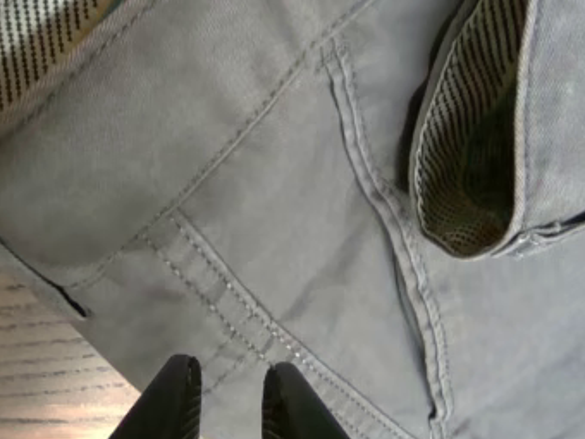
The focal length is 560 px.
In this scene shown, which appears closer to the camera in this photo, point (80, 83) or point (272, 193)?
point (80, 83)

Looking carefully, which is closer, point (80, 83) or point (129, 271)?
point (80, 83)

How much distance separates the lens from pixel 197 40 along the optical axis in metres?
0.134

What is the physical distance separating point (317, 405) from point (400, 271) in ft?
0.354

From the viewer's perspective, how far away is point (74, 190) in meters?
0.133

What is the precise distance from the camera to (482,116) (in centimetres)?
16.4

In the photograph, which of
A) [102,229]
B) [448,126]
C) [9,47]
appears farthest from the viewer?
[448,126]

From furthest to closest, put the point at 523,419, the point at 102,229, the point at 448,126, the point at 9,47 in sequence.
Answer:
1. the point at 523,419
2. the point at 448,126
3. the point at 102,229
4. the point at 9,47

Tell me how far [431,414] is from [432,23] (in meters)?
0.132

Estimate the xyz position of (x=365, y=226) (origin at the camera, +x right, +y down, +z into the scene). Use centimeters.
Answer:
(2.1, 0.2, 17.1)

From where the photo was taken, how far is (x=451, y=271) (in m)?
0.188

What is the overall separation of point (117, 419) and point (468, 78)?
0.141m

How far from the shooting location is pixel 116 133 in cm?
13.3

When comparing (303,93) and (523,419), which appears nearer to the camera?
(303,93)

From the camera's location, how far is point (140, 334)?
0.506ft

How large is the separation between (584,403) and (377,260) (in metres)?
0.120

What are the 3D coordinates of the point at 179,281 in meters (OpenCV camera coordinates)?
(-0.031, 0.017, 0.152)

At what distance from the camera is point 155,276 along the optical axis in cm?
14.9

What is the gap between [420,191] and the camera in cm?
16.8

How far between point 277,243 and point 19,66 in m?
0.082

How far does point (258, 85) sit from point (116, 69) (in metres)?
0.037

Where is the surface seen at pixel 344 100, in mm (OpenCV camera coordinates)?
(14, -33, 155)

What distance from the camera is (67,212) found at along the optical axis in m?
0.134
